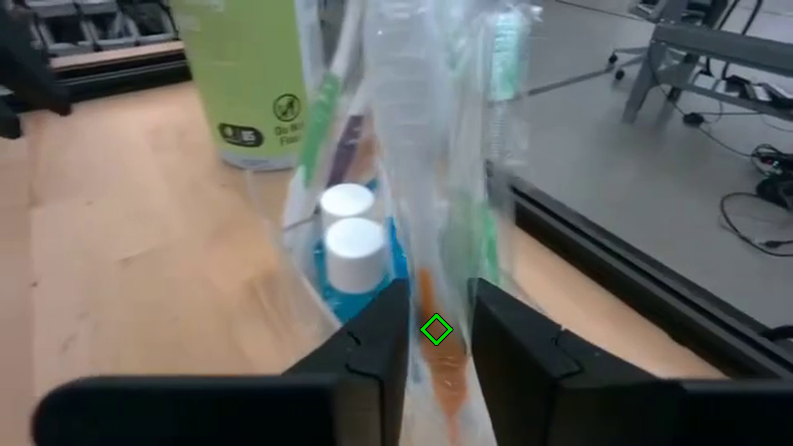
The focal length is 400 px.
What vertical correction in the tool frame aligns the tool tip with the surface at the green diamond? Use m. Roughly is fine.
0.01 m down

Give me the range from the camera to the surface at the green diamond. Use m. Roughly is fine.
Roughly 0.11 m

